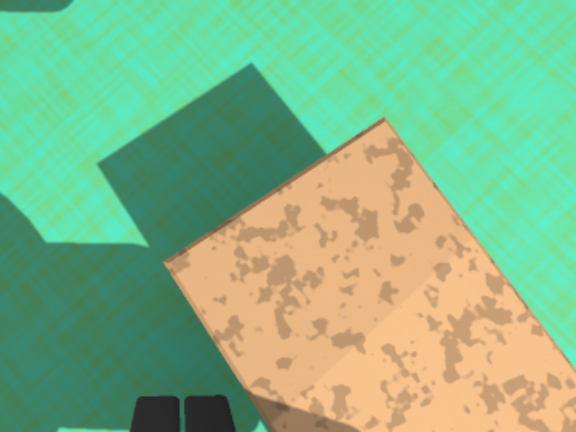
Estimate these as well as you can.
1. closer to camera: the point at 456,127 or the box at 418,377?
The box at 418,377.
2. Kindly provide the distance between the point at 92,146 and the box at 418,377.
9 cm.
3. Distance from camera to the point at 164,304: does it exceed 6 cm?
Yes.
4. Let me know the depth of the point at 102,338.
13 cm.
5. How far into the scene is the point at 476,154, counting from the camera?
15 cm.
6. How far away does the point at 92,146 sit from the point where this was shot?
14 cm.
7. depth of the point at 198,216
14 cm.
8. distance from camera to the point at 73,197?
13 cm.
